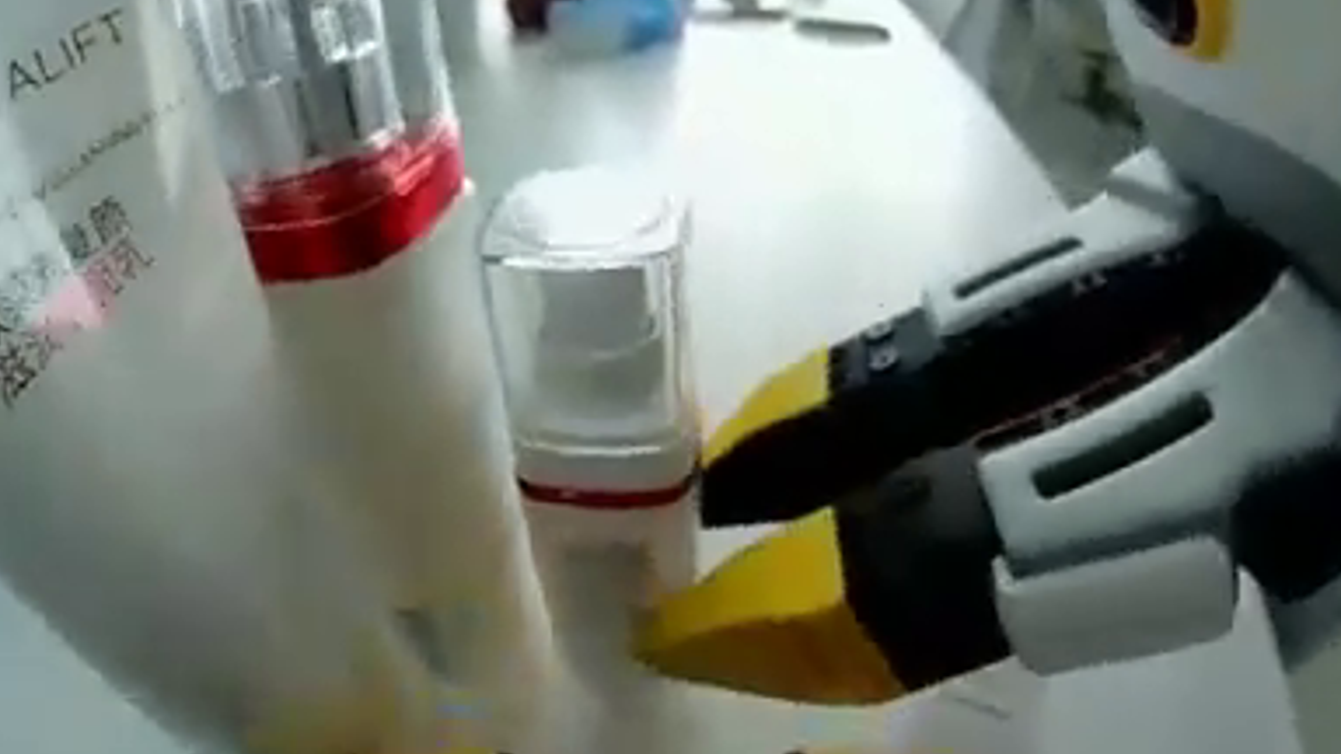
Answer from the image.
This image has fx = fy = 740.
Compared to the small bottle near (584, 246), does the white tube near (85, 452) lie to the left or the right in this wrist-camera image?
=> left
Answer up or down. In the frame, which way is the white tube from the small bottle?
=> down
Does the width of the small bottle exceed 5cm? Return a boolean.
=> false
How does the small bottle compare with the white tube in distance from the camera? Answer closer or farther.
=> farther
